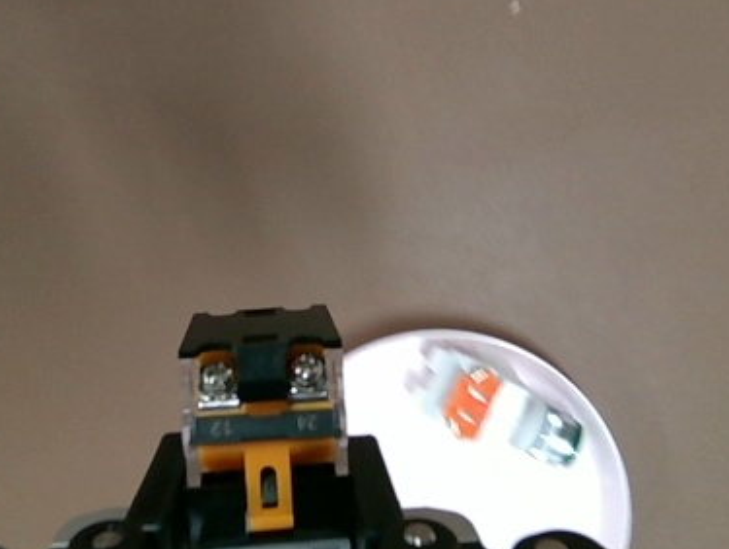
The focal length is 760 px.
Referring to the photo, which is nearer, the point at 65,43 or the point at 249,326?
the point at 249,326

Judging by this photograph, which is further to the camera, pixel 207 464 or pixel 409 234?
pixel 409 234

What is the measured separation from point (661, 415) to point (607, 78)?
0.580 ft

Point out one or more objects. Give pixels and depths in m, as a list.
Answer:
- switch (261,400): 0.134 m

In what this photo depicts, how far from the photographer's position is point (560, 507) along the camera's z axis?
1.337 ft

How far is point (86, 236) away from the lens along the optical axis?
15.63 inches

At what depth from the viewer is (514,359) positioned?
0.391m

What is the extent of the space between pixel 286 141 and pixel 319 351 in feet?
0.872

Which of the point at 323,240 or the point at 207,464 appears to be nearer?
the point at 207,464

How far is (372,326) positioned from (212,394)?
26.9cm

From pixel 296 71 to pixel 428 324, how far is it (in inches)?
5.88

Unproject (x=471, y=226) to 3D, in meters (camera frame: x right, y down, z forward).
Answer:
(0.055, -0.025, 0.395)

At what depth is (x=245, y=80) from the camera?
38.6 centimetres

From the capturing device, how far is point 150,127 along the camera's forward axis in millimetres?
389

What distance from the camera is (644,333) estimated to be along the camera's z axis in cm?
40.2

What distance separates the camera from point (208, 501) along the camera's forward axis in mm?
134

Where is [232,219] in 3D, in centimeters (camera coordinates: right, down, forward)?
(-7.0, -3.0, 39.5)

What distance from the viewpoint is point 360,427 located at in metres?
0.405
